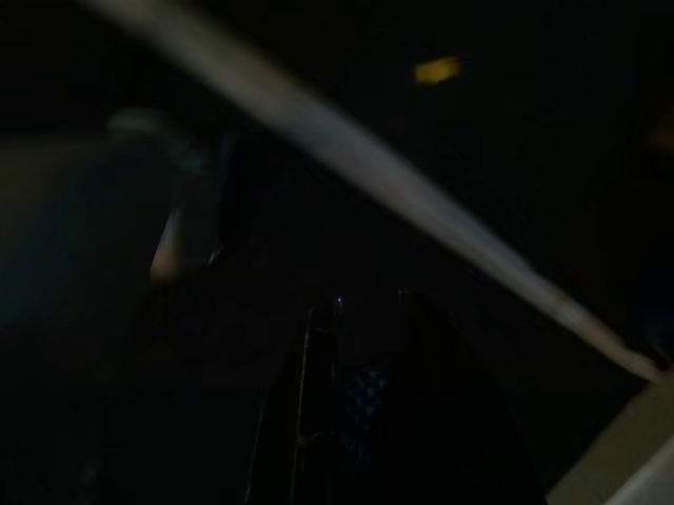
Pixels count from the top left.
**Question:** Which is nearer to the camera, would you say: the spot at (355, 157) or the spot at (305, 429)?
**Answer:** the spot at (305, 429)

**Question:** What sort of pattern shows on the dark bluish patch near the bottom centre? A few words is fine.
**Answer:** small, faint light-and-dark speckles

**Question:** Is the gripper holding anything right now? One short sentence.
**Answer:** No object can be clearly seen in the gripper, though the image is very dark there.

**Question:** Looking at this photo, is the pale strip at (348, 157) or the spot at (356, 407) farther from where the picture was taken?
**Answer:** the pale strip at (348, 157)

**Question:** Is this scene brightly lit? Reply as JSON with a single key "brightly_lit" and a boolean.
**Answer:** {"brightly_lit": false}

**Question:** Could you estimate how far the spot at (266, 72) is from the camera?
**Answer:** 544 mm

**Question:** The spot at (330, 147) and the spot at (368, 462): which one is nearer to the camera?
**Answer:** the spot at (368, 462)

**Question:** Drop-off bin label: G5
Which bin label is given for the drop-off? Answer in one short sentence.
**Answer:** The drop-off bin label is G5.

